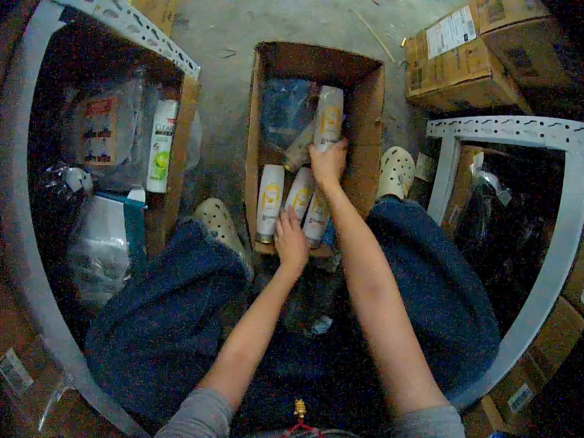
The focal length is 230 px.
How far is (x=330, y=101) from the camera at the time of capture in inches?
16.06

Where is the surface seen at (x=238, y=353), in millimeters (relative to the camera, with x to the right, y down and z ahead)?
(-74, 190, 270)

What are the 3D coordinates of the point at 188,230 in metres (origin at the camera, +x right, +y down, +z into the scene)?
(-0.212, 0.023, 0.430)

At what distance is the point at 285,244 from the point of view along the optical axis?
1.481 feet

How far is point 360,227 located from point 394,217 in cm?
17.8

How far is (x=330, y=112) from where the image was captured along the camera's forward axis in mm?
412

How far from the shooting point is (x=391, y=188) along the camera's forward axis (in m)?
0.486

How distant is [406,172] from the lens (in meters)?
0.495

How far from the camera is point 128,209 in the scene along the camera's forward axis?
335 millimetres

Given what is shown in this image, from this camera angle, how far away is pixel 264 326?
12.45 inches

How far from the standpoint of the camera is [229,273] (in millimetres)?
470

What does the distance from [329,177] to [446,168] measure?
315 mm

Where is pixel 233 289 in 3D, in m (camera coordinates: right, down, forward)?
(-0.126, 0.154, 0.463)

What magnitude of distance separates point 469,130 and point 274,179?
0.466 metres

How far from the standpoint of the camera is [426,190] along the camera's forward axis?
0.502m
